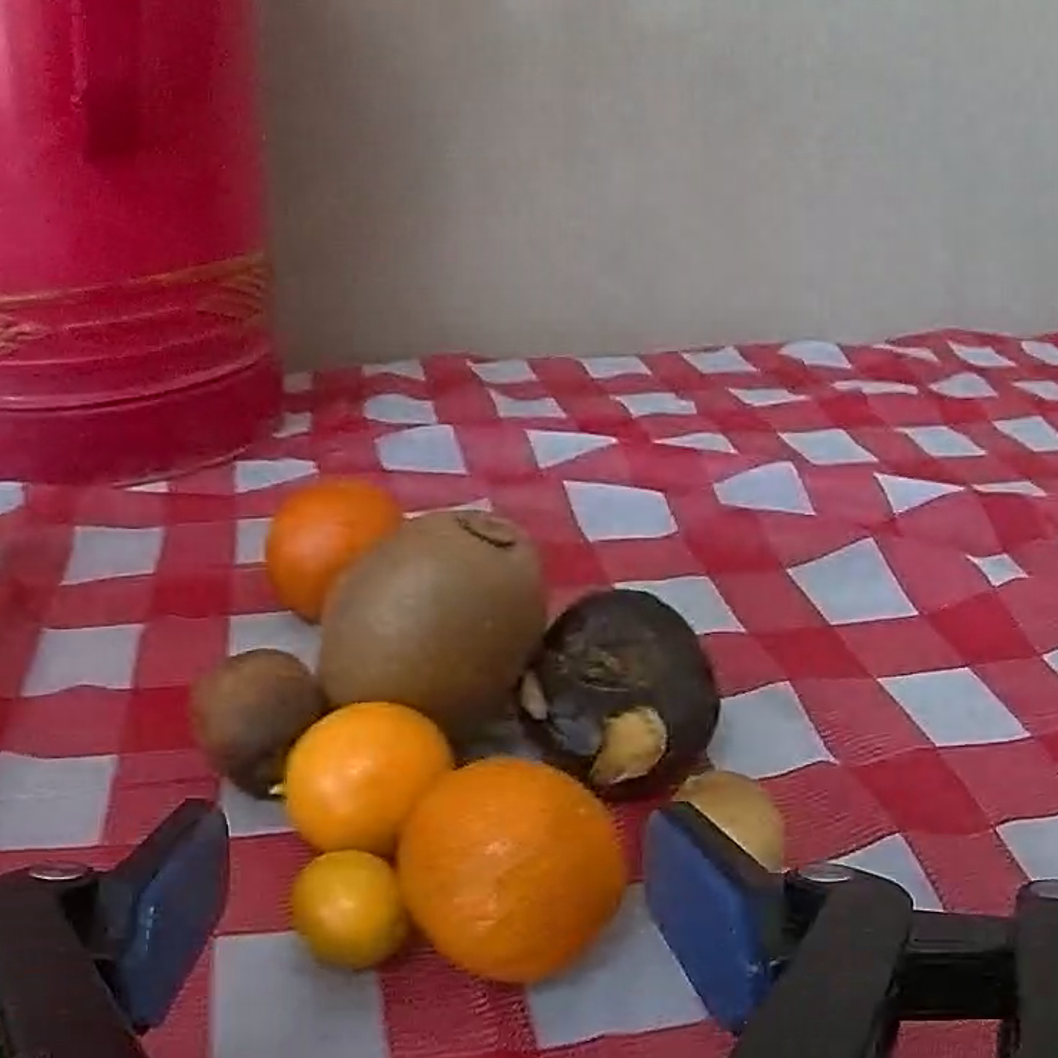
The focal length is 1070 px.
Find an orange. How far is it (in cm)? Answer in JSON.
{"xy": [512, 872], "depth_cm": 16.5}
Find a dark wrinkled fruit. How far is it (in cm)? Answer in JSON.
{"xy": [617, 697], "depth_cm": 21.8}
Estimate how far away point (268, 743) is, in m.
0.22
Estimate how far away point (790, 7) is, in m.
0.49
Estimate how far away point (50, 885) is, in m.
0.10
